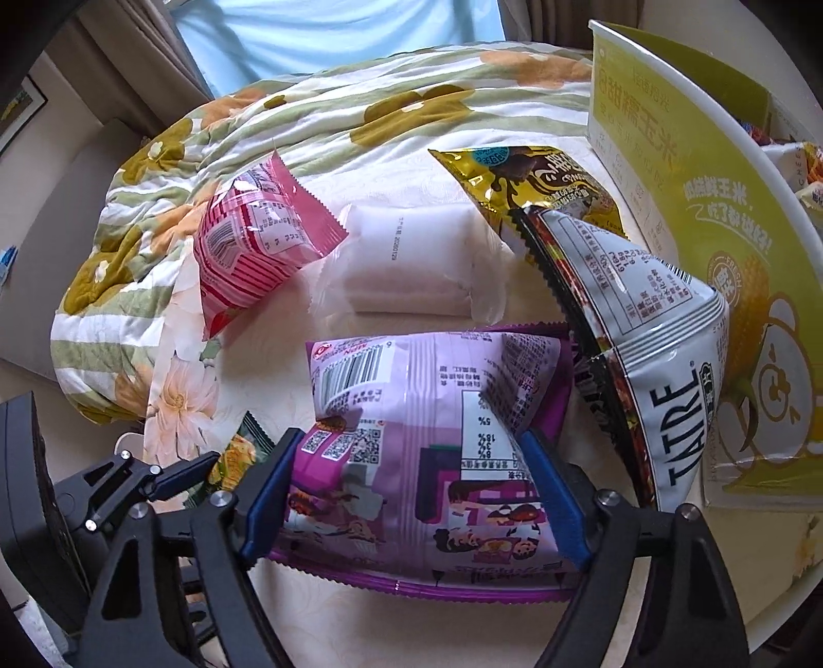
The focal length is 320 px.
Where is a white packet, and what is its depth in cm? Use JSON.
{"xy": [438, 260], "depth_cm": 15.5}
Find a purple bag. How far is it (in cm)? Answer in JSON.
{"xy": [412, 495], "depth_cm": 8.7}
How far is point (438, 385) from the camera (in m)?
0.098
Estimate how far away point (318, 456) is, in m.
0.094
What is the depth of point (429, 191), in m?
0.215
